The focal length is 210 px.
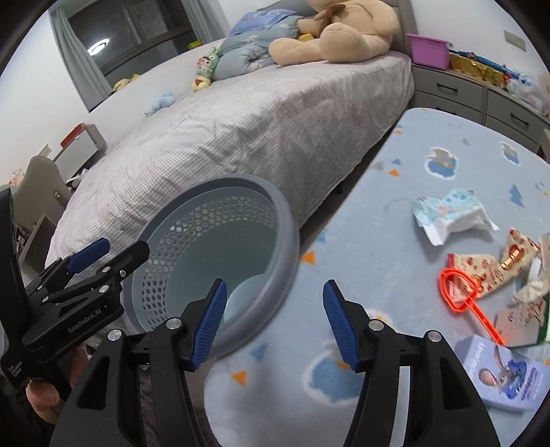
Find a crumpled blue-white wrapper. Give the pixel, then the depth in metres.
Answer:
[447, 214], 0.151 metres

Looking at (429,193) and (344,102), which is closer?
(429,193)

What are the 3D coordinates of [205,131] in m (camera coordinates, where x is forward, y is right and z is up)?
(0.411, -0.155, 0.217)

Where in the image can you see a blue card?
(508, 374)

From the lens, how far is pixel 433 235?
155mm

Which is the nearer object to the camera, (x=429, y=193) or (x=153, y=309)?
(x=429, y=193)

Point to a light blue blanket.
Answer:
(395, 192)

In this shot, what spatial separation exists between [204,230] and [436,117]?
56.0 cm

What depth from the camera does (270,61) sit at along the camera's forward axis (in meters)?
1.072

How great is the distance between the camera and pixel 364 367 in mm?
60

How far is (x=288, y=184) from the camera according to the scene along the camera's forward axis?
56.2cm

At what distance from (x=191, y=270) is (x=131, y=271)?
0.858 ft

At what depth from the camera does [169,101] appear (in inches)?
48.65

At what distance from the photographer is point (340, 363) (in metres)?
0.140

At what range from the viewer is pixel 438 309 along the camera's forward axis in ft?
0.445

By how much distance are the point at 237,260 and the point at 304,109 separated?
0.421m

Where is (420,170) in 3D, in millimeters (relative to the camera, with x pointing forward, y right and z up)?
(240, 207, 86)

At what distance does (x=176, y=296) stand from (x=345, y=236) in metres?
0.305

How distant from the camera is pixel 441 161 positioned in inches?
9.36

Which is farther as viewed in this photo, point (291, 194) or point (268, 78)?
point (268, 78)
